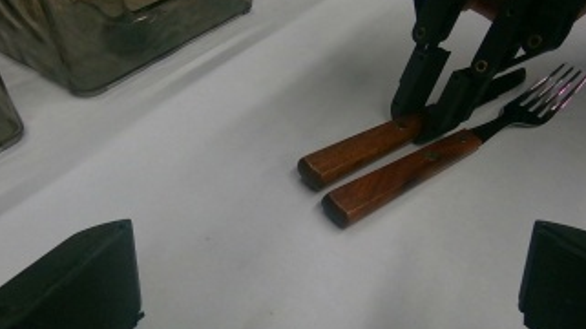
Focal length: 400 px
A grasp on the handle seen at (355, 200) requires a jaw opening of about 1.4 centimetres.
